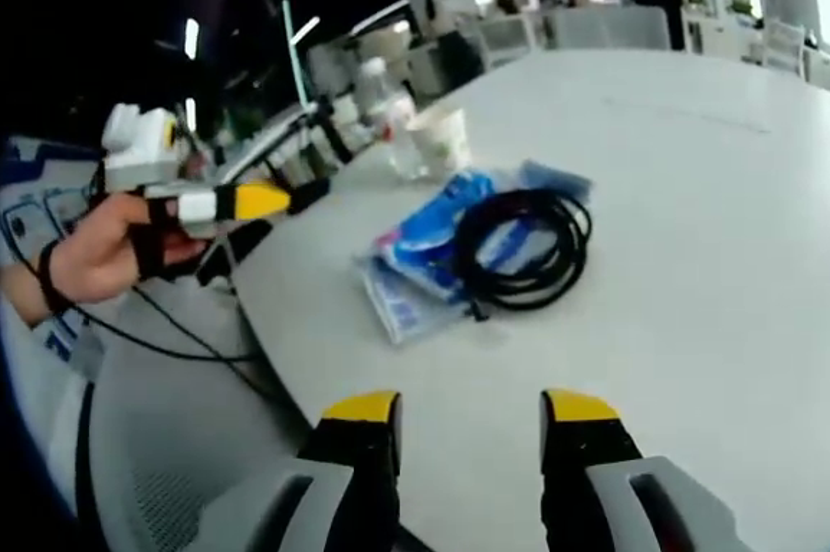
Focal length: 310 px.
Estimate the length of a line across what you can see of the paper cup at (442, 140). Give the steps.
True span ≈ 6.1 cm
Edges: (419, 152), (466, 129)
Apparent span = √((466 - 419)² + (152 - 129)²) = 52 px
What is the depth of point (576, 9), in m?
0.781
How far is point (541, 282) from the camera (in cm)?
19.7
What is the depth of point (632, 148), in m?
0.301
